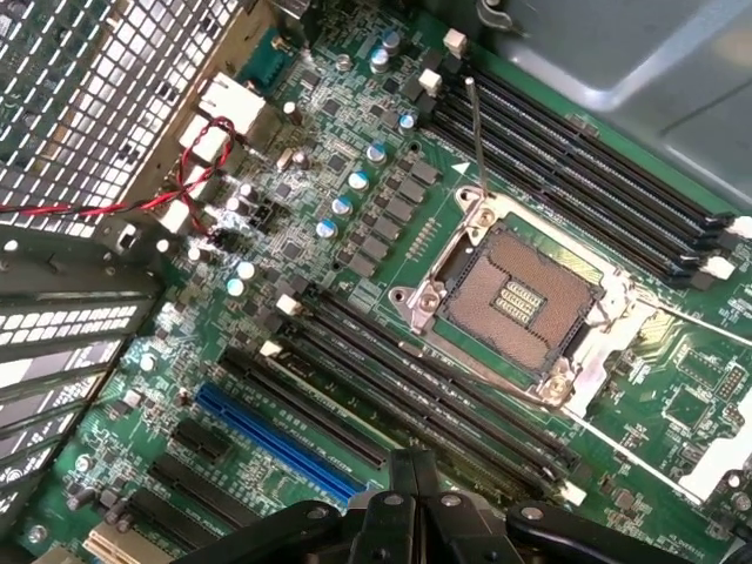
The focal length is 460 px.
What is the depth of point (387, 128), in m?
0.22
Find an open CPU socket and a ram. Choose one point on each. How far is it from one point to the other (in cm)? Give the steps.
Open CPU socket: pixel (517, 295), depth ≈ 21.5 cm
Ram: pixel (373, 416), depth ≈ 20.9 cm
Gap across the image ≈ 8.7 cm
Depth gap = 21.5 - 20.9 = 0.6 cm
Distance = √(gap across the image² + depth gap²) = √(8.7² + 0.6²) = 8.7 cm
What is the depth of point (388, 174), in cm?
21.7
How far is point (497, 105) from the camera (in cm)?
21.0
